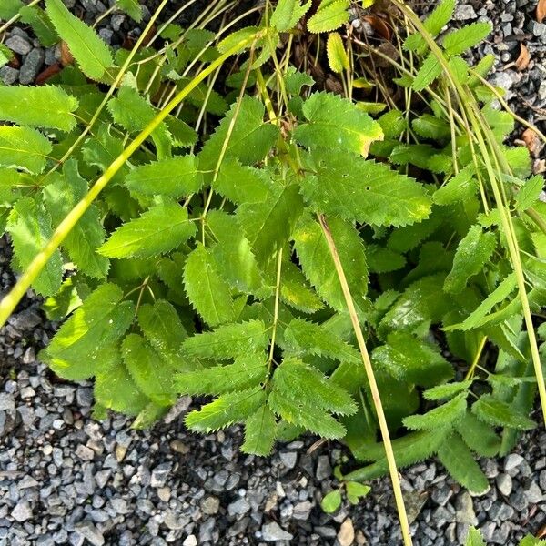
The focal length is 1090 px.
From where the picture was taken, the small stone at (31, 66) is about 60.7 centimeters away.
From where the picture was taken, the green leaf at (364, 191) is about 46.6 centimeters away.
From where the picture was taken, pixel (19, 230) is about 47.8 centimeters away.
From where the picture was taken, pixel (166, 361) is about 55.3 centimeters away.
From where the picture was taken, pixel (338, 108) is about 47.9 centimeters away.
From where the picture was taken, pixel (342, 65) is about 58.6 centimeters away.
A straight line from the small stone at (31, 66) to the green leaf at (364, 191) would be 23.8 centimeters long.
